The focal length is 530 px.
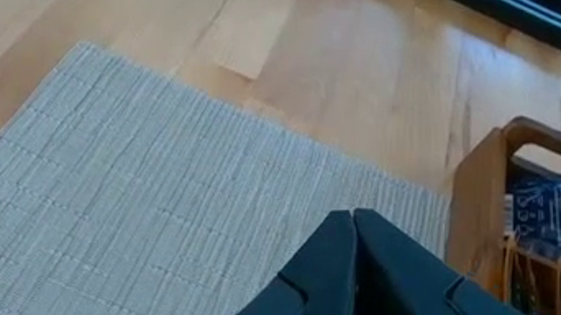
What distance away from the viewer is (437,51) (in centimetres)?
43.0

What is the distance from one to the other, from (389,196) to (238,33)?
6.11 inches

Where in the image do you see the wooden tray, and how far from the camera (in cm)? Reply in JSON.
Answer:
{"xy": [543, 245], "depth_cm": 28.9}

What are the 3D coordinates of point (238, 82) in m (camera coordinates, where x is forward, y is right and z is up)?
(0.351, -0.028, 0.049)

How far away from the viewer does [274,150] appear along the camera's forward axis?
0.329 m

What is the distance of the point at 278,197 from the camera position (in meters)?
0.311

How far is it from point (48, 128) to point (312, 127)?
15.9 cm

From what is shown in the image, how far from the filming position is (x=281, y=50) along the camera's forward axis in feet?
1.245

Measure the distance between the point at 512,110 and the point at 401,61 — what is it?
0.097 metres

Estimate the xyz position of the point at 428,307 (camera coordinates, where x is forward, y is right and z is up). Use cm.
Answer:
(6.6, 1.8, -1.9)

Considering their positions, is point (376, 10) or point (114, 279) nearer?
point (114, 279)

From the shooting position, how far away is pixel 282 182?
31.8 cm

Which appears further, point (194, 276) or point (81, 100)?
point (81, 100)

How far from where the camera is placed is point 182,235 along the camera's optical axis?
281mm

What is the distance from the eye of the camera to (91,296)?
0.825ft

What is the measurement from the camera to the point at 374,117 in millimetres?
369

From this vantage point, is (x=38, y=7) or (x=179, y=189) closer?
(x=179, y=189)

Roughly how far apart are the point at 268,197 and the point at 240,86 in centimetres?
8.3
